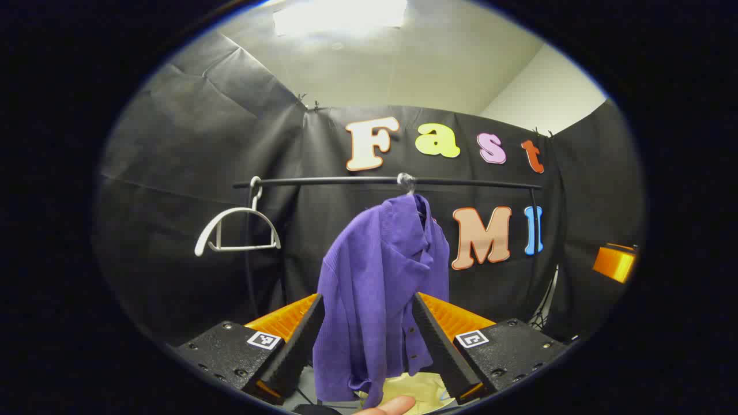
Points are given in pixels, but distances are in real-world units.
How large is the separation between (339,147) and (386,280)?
774mm

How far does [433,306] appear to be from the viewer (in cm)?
11.5

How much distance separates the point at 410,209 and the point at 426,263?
12.5 cm

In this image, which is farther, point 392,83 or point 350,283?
point 392,83

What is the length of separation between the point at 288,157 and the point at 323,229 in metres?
0.398

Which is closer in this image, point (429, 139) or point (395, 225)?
point (395, 225)

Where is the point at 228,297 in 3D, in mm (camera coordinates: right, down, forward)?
(-425, 298, 375)

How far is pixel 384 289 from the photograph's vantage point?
0.259 m

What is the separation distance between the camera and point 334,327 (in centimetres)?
20.9

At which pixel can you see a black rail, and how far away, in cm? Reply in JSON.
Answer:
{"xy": [346, 180], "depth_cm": 39.9}

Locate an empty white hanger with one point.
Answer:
(236, 233)

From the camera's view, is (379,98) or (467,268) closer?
(467,268)

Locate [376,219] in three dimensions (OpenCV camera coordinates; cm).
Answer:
(1.2, 1.6, 29.9)

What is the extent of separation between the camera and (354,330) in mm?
238

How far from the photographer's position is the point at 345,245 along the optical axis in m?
0.256

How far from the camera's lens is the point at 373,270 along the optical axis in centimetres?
26.4

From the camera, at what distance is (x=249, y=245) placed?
1.184ft

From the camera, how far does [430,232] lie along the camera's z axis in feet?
1.232

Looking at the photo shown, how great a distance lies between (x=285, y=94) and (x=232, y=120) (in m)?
0.413

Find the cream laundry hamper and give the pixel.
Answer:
[424,387]

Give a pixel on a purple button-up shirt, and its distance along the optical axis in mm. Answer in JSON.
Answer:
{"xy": [377, 282], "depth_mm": 257}
